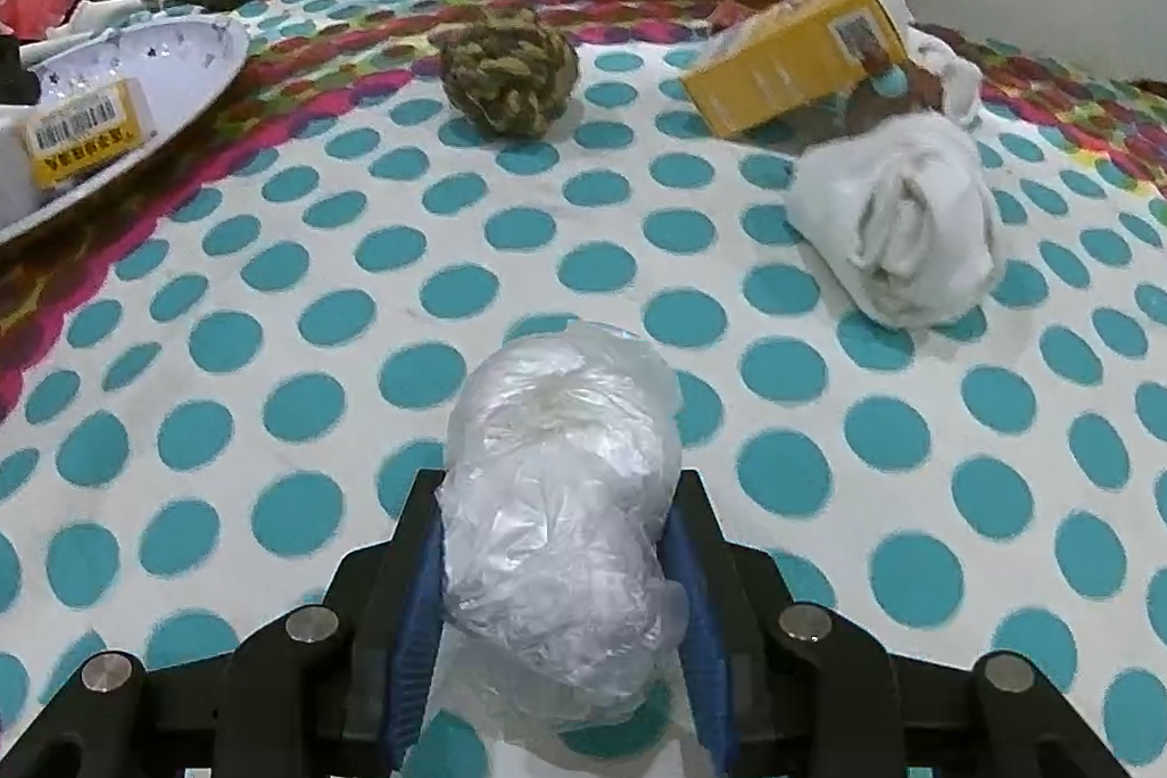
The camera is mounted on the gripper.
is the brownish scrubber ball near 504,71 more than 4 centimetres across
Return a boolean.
True
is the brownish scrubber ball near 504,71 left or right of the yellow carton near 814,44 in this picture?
Left
